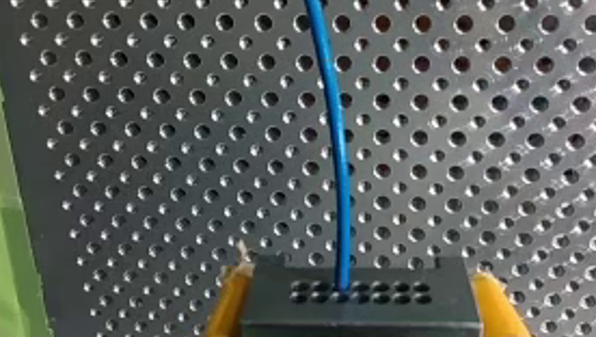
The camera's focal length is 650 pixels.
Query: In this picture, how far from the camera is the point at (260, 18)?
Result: 338 mm.
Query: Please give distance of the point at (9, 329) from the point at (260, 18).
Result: 290 mm.
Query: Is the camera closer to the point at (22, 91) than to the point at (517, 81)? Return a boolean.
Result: False
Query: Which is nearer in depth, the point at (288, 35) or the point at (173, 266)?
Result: The point at (288, 35).
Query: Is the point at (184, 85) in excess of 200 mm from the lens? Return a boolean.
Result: True
